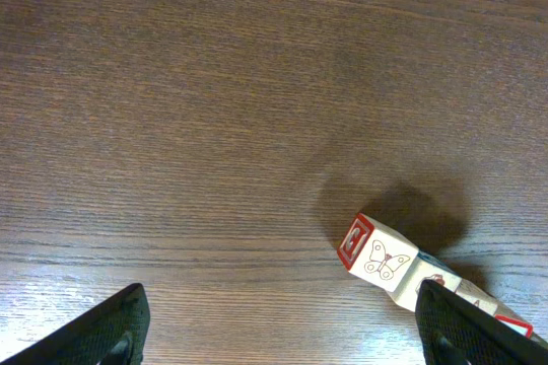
Would you say the butterfly block seen at (378, 253) is left or right of the gripper? -> Right.
Would moving the gripper 2.2 inches in its pointing direction leave it still before the butterfly block seen at (378, 253)? Answer yes or no. -> Yes.
